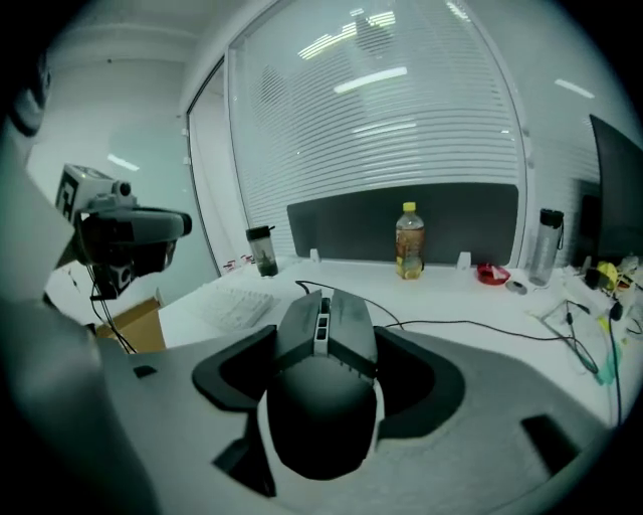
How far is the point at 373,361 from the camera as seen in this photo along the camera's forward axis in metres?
0.077

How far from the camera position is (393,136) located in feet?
1.251

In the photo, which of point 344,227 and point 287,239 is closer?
point 344,227

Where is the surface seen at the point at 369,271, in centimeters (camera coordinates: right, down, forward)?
(15.7, 6.0, 49.0)

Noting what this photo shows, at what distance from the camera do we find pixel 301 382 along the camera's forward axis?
7.2 cm

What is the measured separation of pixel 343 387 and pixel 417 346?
4.9 centimetres

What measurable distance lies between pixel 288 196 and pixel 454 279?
2.285 feet

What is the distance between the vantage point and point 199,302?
422mm

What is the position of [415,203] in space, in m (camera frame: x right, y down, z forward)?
(0.272, -0.144, 0.389)

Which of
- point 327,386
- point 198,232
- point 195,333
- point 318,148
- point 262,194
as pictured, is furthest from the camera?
point 198,232

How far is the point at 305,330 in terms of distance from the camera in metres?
0.096

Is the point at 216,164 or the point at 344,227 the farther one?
the point at 216,164

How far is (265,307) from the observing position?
36.3 cm

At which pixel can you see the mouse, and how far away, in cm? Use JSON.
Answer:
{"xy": [325, 371], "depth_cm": 7.9}

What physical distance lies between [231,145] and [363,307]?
1088 millimetres

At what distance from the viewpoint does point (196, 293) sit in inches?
19.44

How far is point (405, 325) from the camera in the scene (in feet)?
0.846

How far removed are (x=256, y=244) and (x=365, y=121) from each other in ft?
1.915
